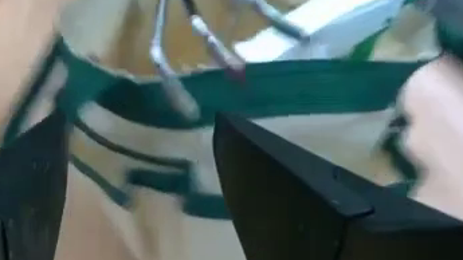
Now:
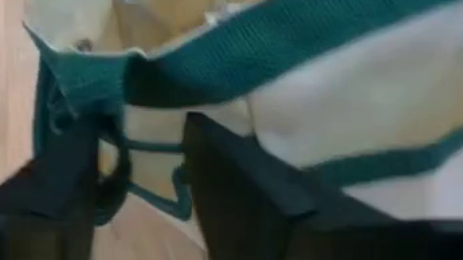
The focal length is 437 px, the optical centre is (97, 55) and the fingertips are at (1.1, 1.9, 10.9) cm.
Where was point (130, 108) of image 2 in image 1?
[107, 112]
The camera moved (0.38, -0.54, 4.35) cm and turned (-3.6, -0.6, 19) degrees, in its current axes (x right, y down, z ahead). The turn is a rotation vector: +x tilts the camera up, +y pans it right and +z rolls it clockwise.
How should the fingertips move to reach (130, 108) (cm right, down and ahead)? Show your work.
Match in image 1: (107, 112)
Lens distortion: small
With the camera's turn undone = (107, 112) rotated by (3.6, 0.6, -19) degrees = (125, 78)
Disparity in y = 78 - 108 = -30 px
Pixels from centre = 78 - 55 = 23 px
Depth = (focal length * move down - pixels from centre * move ahead) / disparity = (437 * (-0.54) - 23 * 4.35) / (-30) = (-235.98 - 100.05) / (-30) = -336.03 / (-30) = 11.2 cm
Right of the camera = (x - centre x) * depth / focal length = (130 - 97) * 11.2 / 437 = 0.8 cm
Down from the camera = (y - centre y) * depth / focal length = (108 - 55) * 11.2 / 437 = 1.4 cm
From the fingertips = (right, down, depth) - fingertips = (0.8, 1.4, 11.2) - (1.1, 1.9, 10.9) = (-0.3, -0.5, 0.3) cm
Between the fingers? yes
